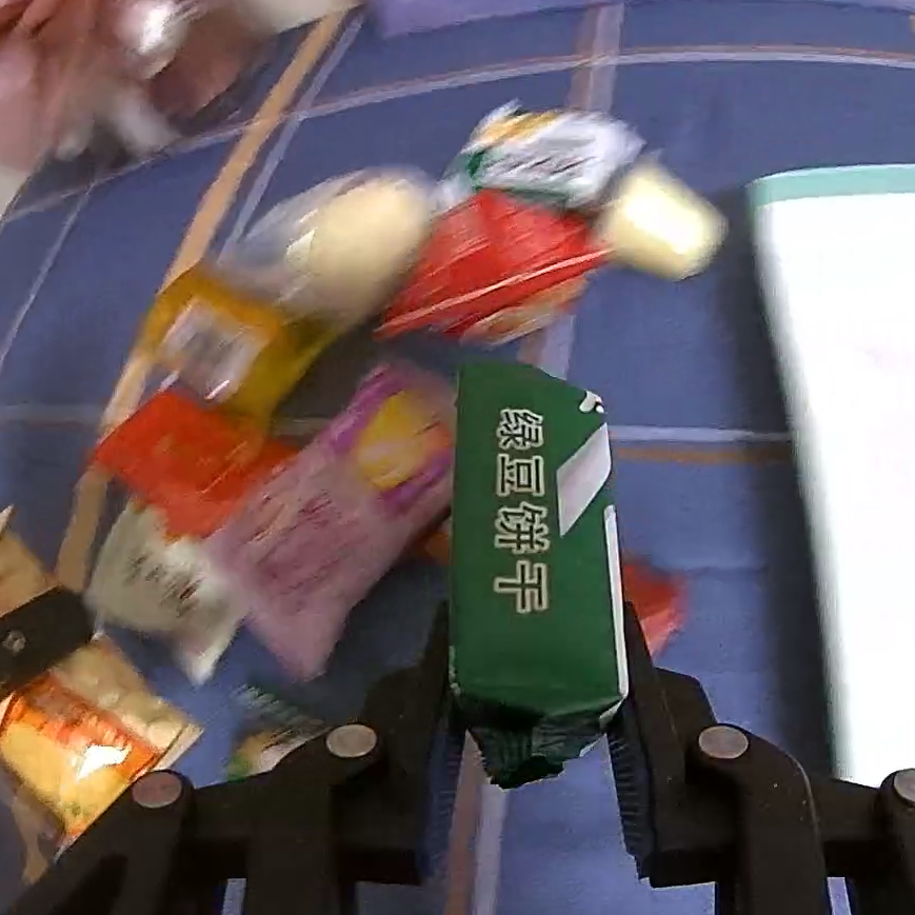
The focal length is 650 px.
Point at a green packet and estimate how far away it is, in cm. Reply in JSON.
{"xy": [536, 554], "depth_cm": 8.8}
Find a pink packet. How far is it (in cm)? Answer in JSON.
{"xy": [307, 544], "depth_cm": 19.1}
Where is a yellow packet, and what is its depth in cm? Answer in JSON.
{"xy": [232, 345], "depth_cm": 23.1}
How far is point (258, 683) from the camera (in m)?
0.213
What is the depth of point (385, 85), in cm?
35.3
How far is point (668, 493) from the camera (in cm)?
20.5
